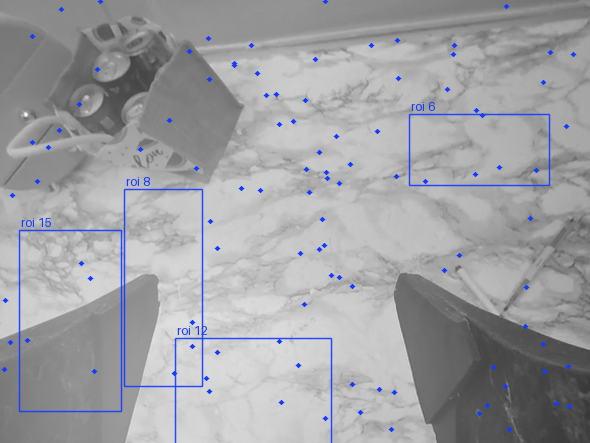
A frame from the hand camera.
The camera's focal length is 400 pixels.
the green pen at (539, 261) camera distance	46 centimeters.
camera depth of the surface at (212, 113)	59 centimeters.
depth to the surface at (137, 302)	13 centimeters.
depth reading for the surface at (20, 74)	55 centimeters.
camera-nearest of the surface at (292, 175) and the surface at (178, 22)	The surface at (292, 175).
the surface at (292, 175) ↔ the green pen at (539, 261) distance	33 centimeters.
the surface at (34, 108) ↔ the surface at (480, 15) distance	67 centimeters.
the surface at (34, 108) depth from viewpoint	58 centimeters.
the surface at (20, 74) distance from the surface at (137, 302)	58 centimeters.
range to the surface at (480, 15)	60 centimeters.
